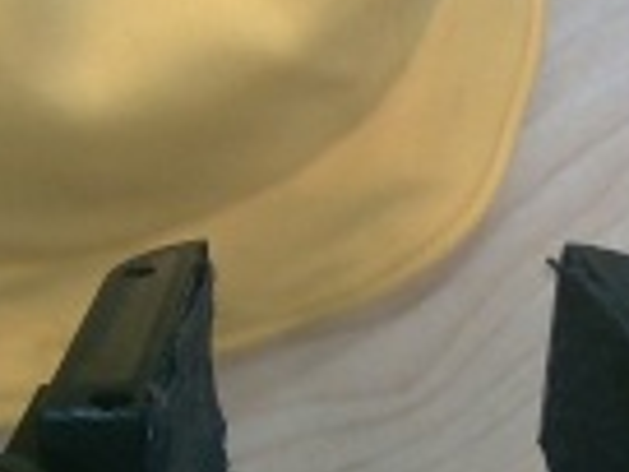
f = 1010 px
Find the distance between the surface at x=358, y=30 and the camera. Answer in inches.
Approximately 6.5 inches
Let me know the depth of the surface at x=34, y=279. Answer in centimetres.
Approximately 18.2 centimetres
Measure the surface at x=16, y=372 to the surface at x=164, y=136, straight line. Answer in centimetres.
Approximately 6.5 centimetres
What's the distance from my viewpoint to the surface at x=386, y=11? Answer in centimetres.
Approximately 16.9 centimetres
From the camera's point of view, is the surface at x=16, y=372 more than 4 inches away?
Yes
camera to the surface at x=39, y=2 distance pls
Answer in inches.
Approximately 5.5 inches
